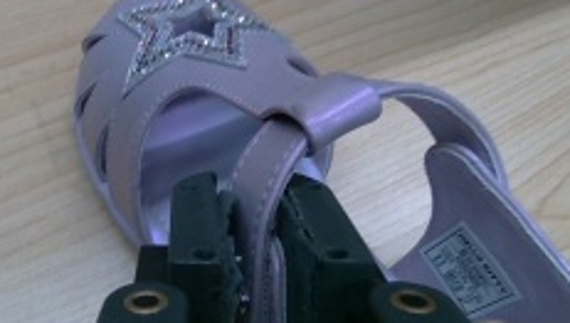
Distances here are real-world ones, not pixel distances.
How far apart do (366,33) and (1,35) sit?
14.2 centimetres

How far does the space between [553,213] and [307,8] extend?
116 mm

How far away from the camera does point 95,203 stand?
6.35 inches

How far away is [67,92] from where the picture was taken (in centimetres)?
18.1

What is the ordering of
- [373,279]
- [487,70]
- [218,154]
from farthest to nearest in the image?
[487,70], [218,154], [373,279]

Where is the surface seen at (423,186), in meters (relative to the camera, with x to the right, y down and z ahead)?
(0.045, 0.009, 0.189)

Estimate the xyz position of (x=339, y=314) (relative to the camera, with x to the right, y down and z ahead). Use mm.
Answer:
(7, 22, 77)

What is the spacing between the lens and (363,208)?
0.179 metres

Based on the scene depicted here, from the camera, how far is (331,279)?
0.249 feet

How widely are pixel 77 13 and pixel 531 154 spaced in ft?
0.572

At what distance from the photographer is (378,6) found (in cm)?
23.2

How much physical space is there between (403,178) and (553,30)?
104 millimetres

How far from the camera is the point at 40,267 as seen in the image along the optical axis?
147 millimetres

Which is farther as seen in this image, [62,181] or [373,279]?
[62,181]

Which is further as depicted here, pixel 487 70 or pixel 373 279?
pixel 487 70

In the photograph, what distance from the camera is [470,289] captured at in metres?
0.131

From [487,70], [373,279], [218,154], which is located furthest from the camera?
[487,70]

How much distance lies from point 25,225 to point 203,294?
104mm

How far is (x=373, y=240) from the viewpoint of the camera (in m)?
0.174

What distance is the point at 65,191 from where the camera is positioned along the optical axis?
0.530 feet

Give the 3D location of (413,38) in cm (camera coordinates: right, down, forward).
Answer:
(4.9, -4.8, 22.5)
